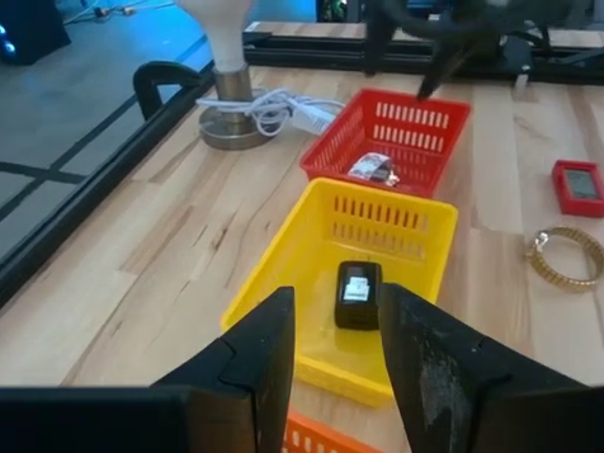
Pick whichever of the red basket seen at x=395, y=126 and the white label seen at x=358, y=289 is closer to the fingertips. Reply in plain English. Answer: Closest is the white label.
Which way and how far, horizontally and vertically, to line the fingers up with the orange basket seen at x=321, y=437? Reply in plain English. Answer: Needs 0.2 centimetres to the left and 10.2 centimetres down to point at the orange basket seen at x=321, y=437.
am I lined up on the yellow basket seen at x=353, y=222 to within 3 centimetres
Answer yes or no. Answer: No
